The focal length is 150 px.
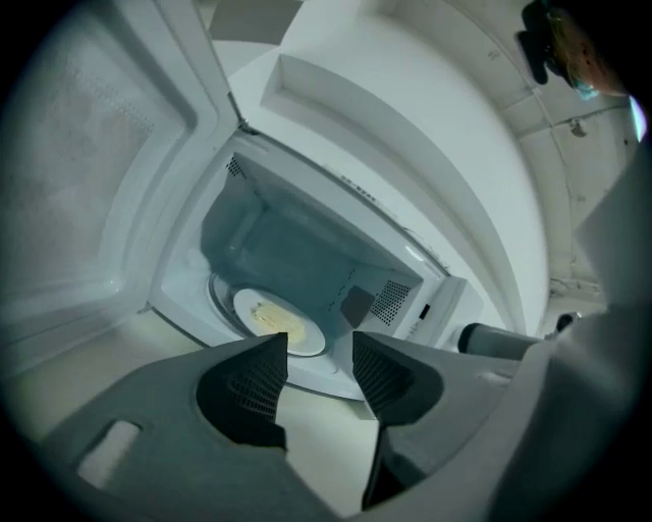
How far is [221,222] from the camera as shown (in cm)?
23.7

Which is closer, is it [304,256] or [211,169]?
[211,169]

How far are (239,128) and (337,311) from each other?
1.246 feet

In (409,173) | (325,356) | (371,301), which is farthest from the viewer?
(409,173)

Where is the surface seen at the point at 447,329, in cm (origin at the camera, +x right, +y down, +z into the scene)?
(16.9, 9.9, 16.8)

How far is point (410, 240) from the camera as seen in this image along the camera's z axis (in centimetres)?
18.3

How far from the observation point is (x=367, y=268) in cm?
36.4

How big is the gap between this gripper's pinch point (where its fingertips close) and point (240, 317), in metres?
0.131

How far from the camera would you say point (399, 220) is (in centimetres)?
18.7

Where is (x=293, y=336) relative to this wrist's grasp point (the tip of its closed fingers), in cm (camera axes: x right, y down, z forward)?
(-5.3, 5.9, 9.4)

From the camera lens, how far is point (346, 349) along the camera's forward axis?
230 millimetres

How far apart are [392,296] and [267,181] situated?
24.4 centimetres

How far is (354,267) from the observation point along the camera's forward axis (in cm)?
42.4

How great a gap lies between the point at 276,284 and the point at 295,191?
0.305 m

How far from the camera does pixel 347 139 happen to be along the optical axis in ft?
1.649

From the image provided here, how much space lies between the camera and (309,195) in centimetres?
15.3

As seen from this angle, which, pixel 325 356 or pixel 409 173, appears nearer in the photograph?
pixel 325 356

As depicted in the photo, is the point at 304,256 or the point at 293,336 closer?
the point at 293,336

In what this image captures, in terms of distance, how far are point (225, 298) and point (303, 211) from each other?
235 mm

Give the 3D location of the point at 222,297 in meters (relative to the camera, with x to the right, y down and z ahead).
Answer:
(-0.142, 0.054, 0.187)

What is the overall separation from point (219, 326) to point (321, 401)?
17.2 cm

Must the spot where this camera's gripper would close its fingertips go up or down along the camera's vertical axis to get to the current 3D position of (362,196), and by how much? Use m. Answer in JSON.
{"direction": "up", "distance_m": 0.125}

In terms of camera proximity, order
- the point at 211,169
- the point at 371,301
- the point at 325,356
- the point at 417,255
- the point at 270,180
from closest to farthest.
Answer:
1. the point at 211,169
2. the point at 270,180
3. the point at 417,255
4. the point at 325,356
5. the point at 371,301

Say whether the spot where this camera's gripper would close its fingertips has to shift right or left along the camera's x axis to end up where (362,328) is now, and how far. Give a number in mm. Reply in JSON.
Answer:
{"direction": "right", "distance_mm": 54}

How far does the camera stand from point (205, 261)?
22.8cm

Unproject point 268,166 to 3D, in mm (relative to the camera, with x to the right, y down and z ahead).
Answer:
(-59, -96, 141)

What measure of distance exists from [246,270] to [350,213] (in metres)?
0.334
